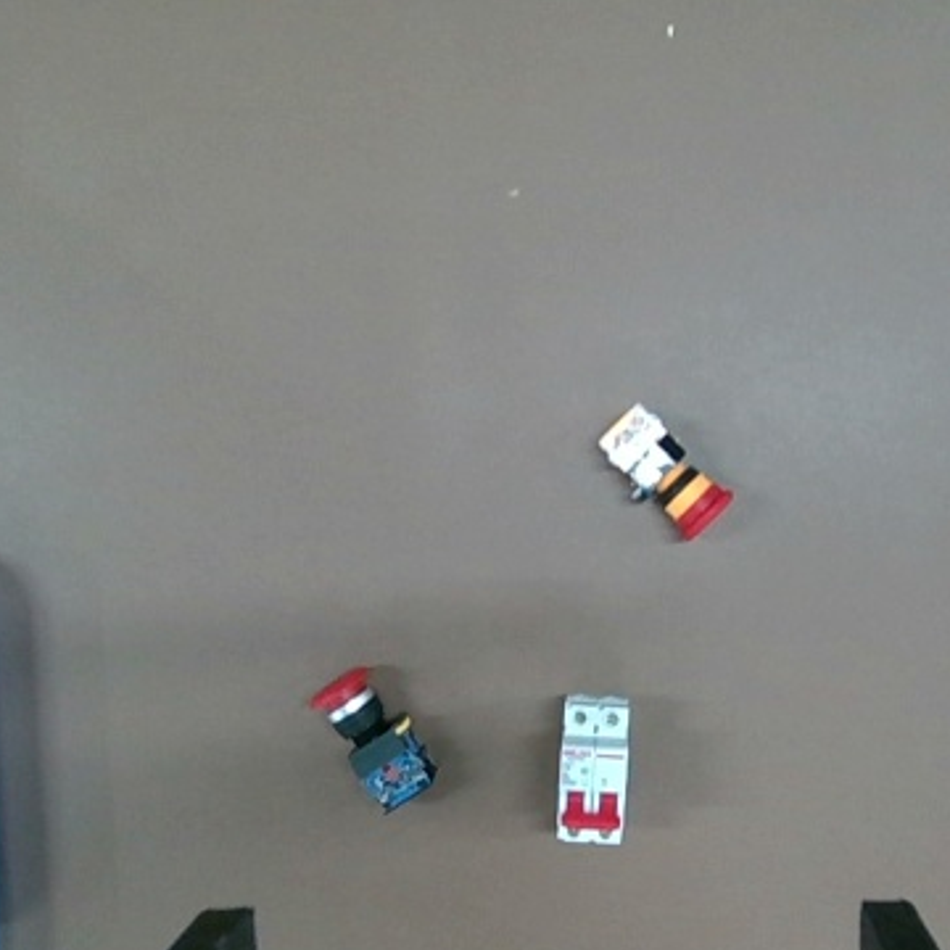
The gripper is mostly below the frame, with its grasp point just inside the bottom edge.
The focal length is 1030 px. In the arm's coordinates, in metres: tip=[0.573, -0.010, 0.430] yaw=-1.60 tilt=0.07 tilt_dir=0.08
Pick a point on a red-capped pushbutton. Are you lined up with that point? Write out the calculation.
Red-capped pushbutton: pixel (352, 679)
Where the gripper would land: (606, 616)
Gap right in the picture ≈ -0.142 m
Gap up in the picture ≈ -0.030 m
Picture right, in the arm's axes = (cos(yaw), sin(yaw)) = (cos(-1.60), sin(-1.60)) = (-0.029, -1.000)
Picture up, in the arm's axes = (-sin(yaw), cos(yaw)) = (1.000, -0.029)
Move = gap right × picture right + gap up × picture up = -0.142 × (-0.029, -1.000) + (-0.030) × (1.000, -0.029) = (-0.026, 0.143) m
Target = tip + move = (0.573, -0.010) + (-0.026, 0.143) = (0.547, 0.133) m
Distance to move = √((-0.026)² + 0.143²) = 0.145 m
Lined up (within 0.02 m)? 0.145 ≥ 0.02, so no
